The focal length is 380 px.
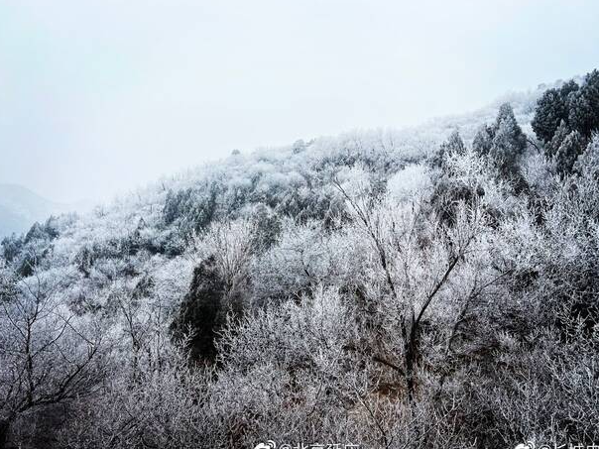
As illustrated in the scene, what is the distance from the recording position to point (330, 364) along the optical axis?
12659mm

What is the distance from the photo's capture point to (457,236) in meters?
11.0

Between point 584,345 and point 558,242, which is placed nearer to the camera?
point 584,345

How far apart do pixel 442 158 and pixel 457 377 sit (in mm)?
26984

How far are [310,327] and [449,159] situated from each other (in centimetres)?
1387

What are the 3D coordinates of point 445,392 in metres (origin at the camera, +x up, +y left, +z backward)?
(-5.40, -4.71, -12.16)

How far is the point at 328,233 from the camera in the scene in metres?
32.3

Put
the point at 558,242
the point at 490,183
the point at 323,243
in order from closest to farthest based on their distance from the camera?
the point at 558,242, the point at 490,183, the point at 323,243

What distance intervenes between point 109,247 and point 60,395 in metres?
48.4

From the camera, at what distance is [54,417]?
14190mm

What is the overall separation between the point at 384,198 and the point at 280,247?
18.0 meters

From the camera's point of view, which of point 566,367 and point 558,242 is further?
point 558,242

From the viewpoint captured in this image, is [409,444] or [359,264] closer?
[409,444]

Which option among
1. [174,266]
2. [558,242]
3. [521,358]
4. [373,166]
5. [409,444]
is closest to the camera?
[409,444]

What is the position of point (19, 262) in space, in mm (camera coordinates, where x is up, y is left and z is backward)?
(-5674, 42036, -58082)

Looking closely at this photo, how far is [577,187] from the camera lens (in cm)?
1941

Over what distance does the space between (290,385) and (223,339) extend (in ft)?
17.8

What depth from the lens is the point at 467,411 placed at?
11.1m

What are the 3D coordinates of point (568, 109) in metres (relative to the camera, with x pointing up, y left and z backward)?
(8.76, -20.53, -28.82)

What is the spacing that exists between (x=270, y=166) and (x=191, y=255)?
46.3 metres

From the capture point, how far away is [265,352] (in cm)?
1618

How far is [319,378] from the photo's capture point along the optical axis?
42.6 ft

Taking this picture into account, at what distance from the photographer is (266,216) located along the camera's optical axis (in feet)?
127
